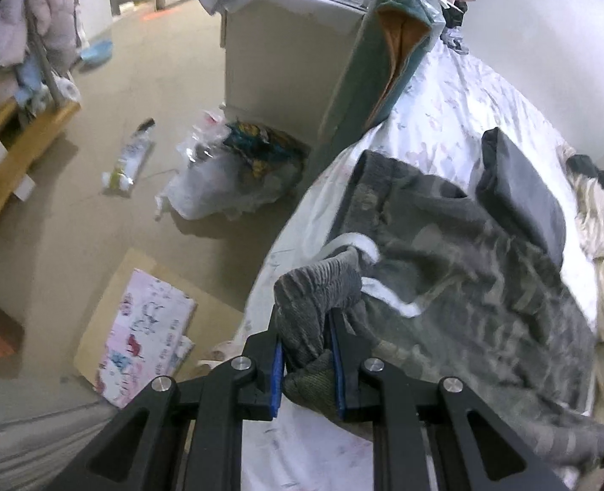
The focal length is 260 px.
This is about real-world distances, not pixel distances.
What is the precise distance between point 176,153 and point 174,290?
0.520 m

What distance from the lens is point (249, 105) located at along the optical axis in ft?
2.284

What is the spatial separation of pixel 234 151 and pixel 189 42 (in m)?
1.106

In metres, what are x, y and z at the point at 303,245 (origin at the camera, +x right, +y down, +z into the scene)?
(0.001, -0.001, 0.287)

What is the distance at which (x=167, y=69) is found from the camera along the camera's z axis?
3.140 ft

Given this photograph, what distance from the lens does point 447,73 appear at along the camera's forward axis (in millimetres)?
557

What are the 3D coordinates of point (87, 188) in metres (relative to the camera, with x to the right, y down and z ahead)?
(-0.767, -0.204, 0.684)

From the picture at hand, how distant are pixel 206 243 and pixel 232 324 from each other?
0.910 feet

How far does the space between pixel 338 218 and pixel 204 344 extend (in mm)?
415

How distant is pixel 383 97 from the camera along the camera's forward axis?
30.2cm

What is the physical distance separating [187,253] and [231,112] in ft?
1.539

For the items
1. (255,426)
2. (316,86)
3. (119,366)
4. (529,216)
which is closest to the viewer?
(255,426)

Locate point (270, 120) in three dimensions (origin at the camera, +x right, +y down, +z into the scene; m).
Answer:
(-0.095, -0.372, 0.712)

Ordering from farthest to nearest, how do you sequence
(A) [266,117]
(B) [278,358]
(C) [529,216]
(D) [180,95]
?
1. (D) [180,95]
2. (A) [266,117]
3. (C) [529,216]
4. (B) [278,358]

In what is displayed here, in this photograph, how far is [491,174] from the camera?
358 millimetres

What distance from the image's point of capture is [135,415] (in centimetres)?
4.9

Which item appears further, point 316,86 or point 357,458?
point 316,86

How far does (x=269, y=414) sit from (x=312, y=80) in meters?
0.638

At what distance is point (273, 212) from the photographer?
78.3 cm

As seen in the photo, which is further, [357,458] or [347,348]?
[357,458]

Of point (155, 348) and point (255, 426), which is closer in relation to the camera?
point (255, 426)

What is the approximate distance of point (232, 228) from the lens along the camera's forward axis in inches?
29.23

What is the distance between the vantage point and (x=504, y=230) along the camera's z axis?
0.353 metres
